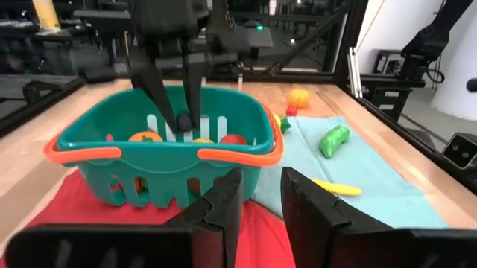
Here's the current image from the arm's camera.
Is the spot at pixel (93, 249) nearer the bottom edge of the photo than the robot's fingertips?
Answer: Yes.
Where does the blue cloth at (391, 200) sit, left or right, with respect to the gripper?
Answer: The blue cloth at (391, 200)? right.
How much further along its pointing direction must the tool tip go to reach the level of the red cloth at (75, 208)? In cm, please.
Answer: Something like 13.2 cm.
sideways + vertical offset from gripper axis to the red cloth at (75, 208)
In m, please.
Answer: The sideways and vertical offset from the gripper's axis to the red cloth at (75, 208) is 0.200 m left and 0.115 m down.
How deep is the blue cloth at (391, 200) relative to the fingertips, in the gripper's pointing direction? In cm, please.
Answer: 16.7 cm.
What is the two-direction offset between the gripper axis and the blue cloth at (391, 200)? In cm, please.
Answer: It's 18.5 cm right and 12.8 cm down in the gripper's frame.
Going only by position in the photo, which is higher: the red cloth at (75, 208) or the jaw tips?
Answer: In the photo, the jaw tips appear higher than the red cloth at (75, 208).
